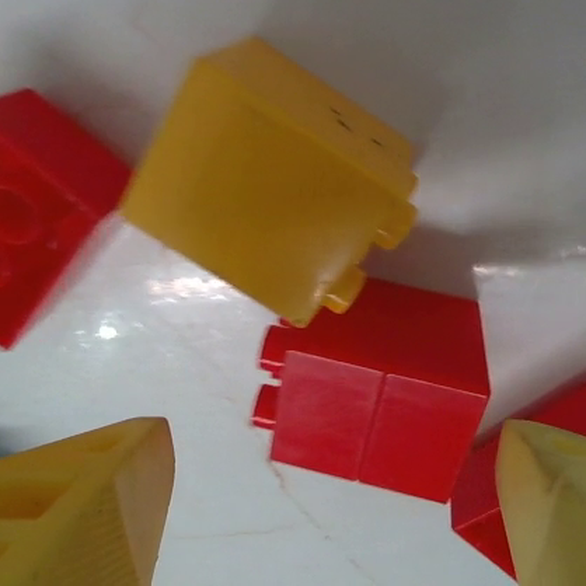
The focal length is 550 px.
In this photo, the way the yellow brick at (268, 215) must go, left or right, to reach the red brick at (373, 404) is right.
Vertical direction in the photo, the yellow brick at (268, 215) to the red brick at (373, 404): down.
